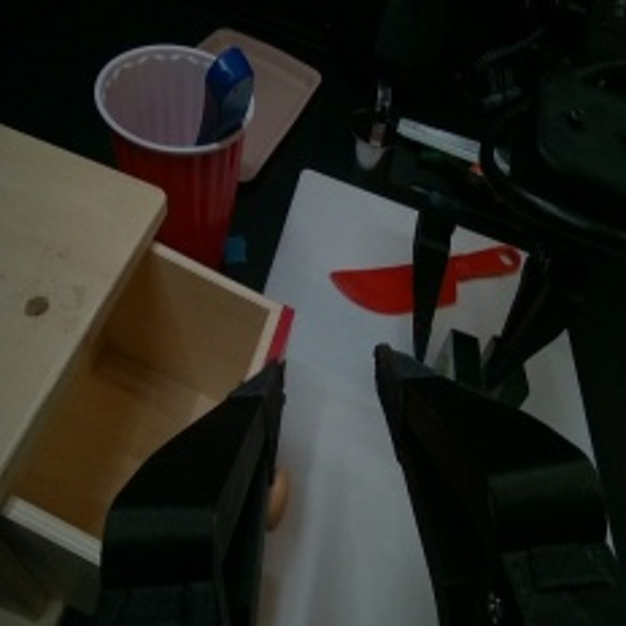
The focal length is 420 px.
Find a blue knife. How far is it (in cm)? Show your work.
Location: (228, 84)
Endpoints: (222, 139), (234, 48)
Span in the image = √((234 - 222)² + (139 - 48)²) = 92 px
True span ≈ 4.8 cm
Depth = focal length · true span / span in the image = 420 · 4.8 / 92 = 21.9 cm
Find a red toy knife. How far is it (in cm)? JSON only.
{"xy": [392, 290], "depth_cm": 35.8}
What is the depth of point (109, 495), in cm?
22.9
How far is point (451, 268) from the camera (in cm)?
38.6
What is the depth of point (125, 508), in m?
0.07
